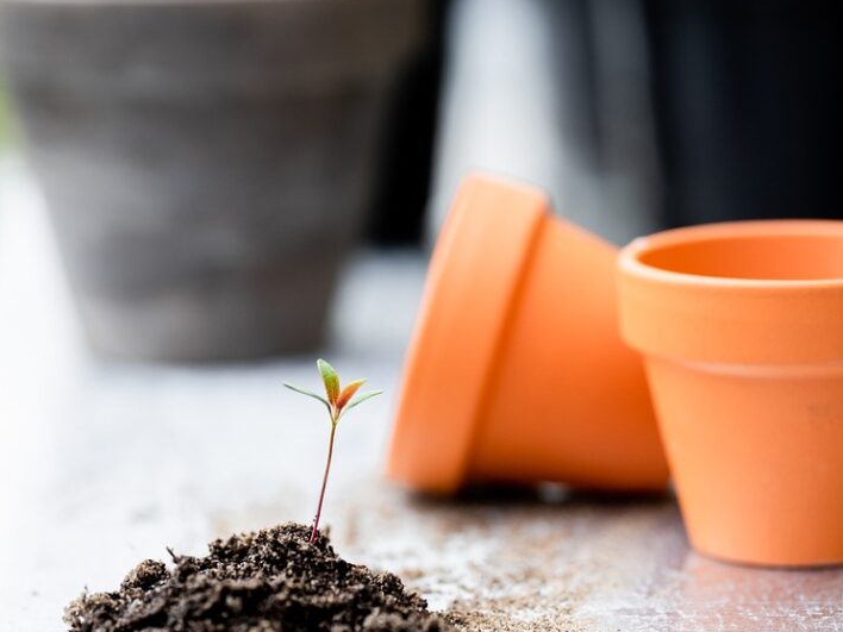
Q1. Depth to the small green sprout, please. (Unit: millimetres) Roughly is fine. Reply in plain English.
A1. The small green sprout sits about 524 millimeters away.

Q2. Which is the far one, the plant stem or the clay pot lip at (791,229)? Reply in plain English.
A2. The clay pot lip, it's more distant.

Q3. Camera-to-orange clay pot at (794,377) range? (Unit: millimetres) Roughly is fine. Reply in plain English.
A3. I'd estimate 533 millimeters.

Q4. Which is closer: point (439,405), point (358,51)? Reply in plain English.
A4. The nearer one is point (439,405).

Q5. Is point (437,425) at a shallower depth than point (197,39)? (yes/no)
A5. Yes.

